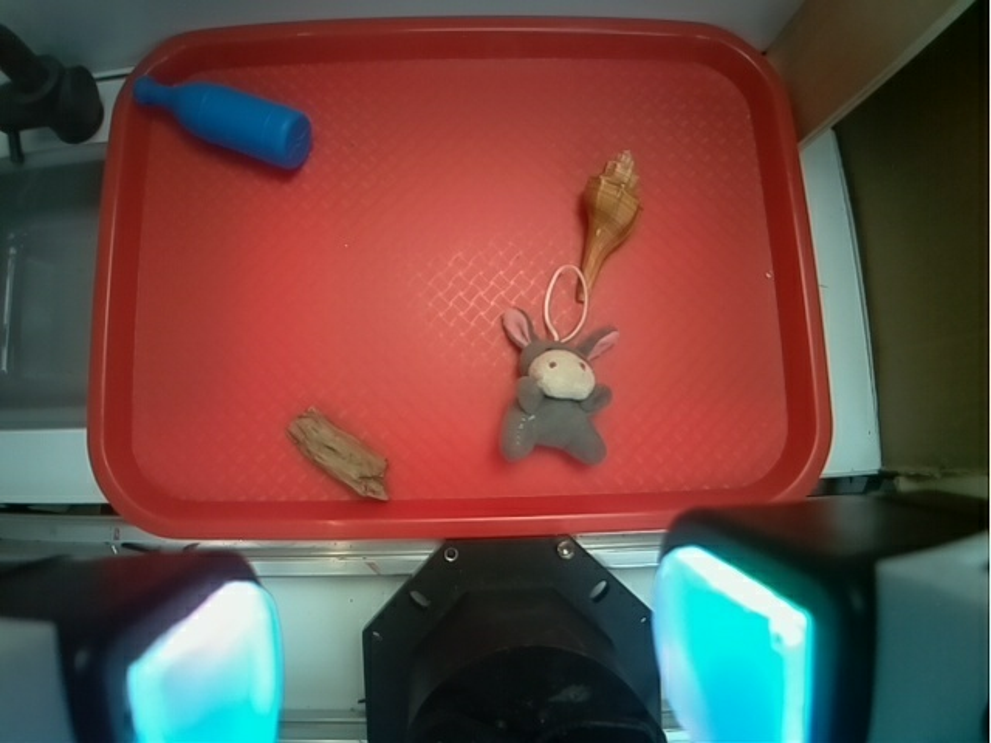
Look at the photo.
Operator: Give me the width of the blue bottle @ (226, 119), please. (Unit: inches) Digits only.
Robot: 1.3
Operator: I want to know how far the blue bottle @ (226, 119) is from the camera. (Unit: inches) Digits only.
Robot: 10.7
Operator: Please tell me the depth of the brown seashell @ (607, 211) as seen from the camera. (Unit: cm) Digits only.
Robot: 27.2
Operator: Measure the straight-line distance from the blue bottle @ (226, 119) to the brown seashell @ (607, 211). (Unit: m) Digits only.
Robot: 0.215
